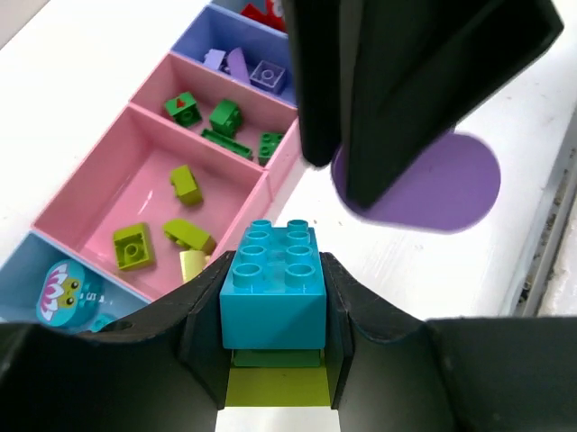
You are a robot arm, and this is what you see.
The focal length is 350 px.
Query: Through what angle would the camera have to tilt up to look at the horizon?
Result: ~71 deg
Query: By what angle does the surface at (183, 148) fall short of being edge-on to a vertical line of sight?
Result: ~2 deg
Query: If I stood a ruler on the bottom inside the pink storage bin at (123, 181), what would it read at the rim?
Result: ~6.9 centimetres
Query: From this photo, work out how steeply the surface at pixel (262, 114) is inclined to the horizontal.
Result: ~87 deg
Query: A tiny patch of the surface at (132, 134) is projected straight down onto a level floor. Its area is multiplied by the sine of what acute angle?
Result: ~2 deg
